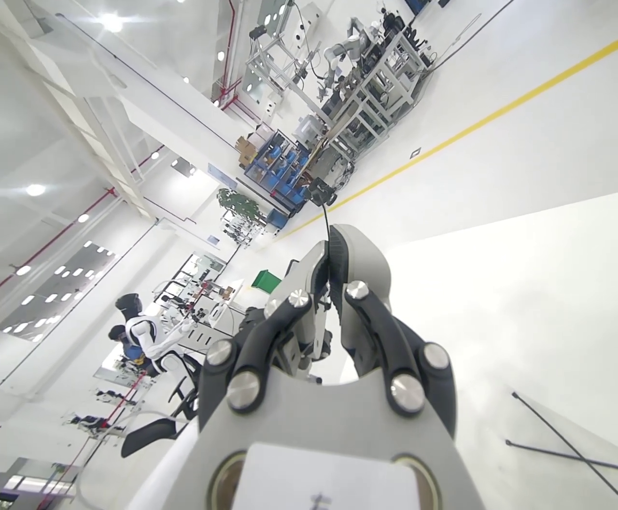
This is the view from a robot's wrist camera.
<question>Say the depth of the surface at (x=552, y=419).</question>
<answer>0.22 metres</answer>
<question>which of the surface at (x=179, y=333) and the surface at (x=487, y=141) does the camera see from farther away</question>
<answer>the surface at (x=179, y=333)</answer>
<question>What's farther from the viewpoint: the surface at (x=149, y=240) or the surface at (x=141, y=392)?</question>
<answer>the surface at (x=149, y=240)</answer>
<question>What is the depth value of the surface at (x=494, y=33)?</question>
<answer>2.54 metres</answer>
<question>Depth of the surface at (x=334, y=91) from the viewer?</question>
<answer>3.70 metres</answer>
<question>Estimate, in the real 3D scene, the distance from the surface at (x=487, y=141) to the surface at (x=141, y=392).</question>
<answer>7.18 metres</answer>
